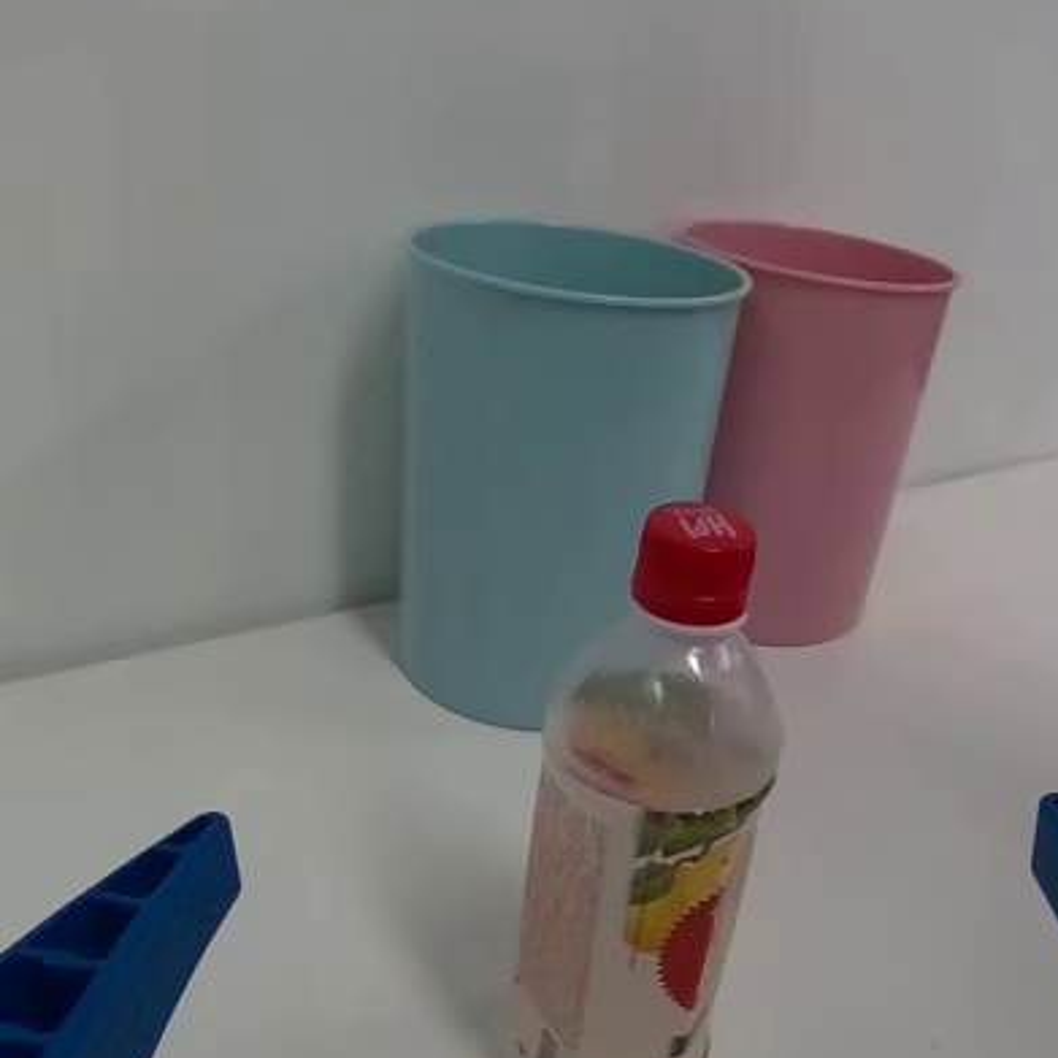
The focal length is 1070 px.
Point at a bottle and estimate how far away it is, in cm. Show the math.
Pixel: (656, 775)
Opposite edges: (537, 805), (749, 848)
Size in pixels = sqrt((749 - 537)**2 + (848 - 805)**2) = 216 px
True size ~ 6.1 cm
Depth = focal length * true size / size in pixels = 1070 * 6.1 / 216 = 30.2 cm
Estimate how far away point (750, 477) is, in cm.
59.2
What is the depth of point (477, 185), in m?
0.556
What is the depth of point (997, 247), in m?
0.833
